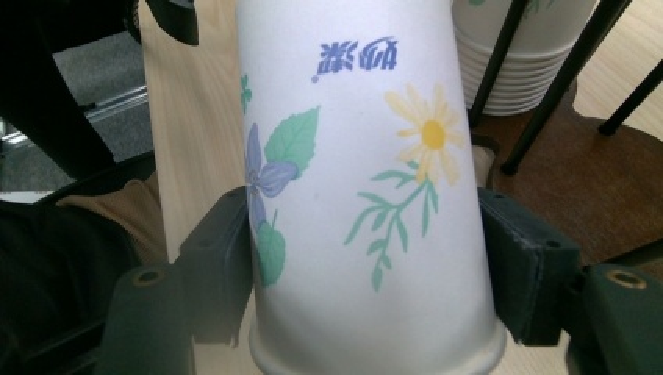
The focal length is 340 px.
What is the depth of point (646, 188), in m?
0.18
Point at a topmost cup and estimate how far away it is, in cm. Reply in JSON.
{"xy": [554, 21], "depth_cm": 15.7}
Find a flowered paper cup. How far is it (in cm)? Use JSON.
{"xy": [374, 297], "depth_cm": 5.3}
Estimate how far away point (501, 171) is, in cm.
19.2
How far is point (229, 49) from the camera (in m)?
0.29
